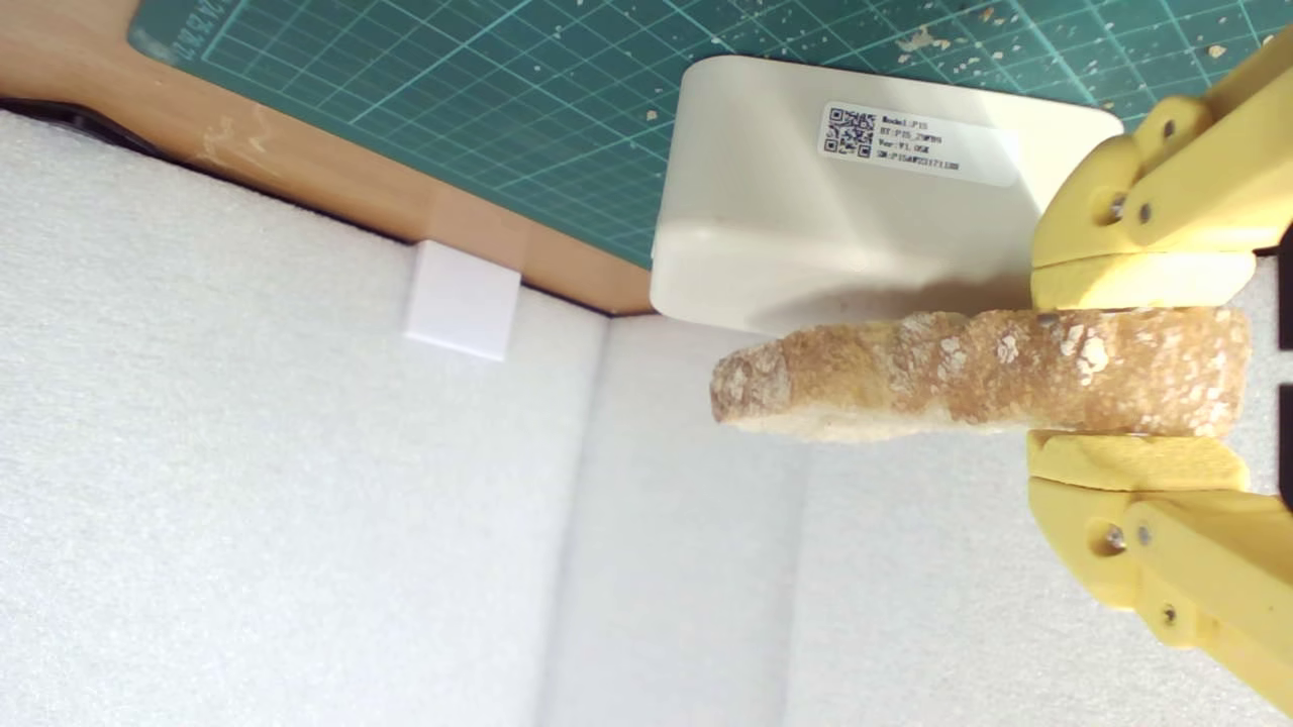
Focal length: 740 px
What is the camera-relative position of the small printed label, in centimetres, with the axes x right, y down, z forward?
(8.7, -7.8, 24.0)
